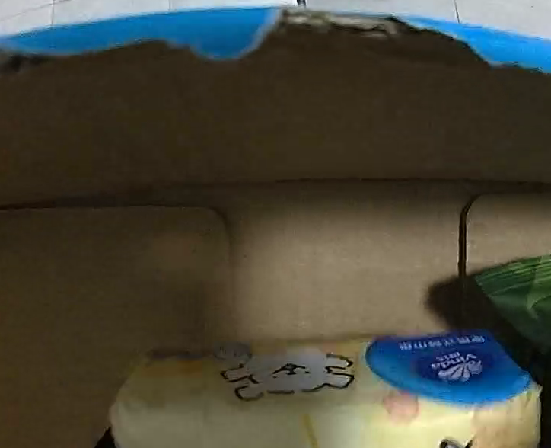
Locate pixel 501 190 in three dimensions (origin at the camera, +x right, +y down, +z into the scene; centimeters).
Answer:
(8.2, -1.4, 15.6)

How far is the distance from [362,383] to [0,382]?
134 millimetres

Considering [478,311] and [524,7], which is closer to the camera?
[478,311]

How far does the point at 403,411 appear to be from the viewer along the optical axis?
8.1cm

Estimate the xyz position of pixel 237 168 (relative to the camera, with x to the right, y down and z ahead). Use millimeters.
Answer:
(-10, -14, 120)

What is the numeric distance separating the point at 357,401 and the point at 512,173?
0.091m

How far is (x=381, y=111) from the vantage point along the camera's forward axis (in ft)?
0.226

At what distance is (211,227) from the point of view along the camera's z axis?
150mm

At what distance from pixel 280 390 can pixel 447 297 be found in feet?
0.298

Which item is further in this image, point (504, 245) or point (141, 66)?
point (504, 245)

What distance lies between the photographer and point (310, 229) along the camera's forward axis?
0.502 ft

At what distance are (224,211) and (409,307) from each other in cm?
7.2

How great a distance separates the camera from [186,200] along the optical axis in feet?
0.491

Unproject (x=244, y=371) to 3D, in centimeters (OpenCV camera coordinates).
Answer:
(-0.7, 3.2, 10.0)

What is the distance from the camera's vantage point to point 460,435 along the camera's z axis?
0.078 meters

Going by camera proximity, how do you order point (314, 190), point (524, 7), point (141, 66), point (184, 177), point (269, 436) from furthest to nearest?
point (524, 7)
point (314, 190)
point (184, 177)
point (269, 436)
point (141, 66)

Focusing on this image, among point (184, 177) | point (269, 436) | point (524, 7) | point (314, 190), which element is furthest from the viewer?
point (524, 7)

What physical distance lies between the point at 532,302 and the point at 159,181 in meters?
0.114

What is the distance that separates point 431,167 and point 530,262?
1.81 inches

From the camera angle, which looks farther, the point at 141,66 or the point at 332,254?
the point at 332,254

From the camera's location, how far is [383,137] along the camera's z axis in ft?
0.288

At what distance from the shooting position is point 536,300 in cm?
11.9

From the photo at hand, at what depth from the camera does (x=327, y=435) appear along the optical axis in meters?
0.081
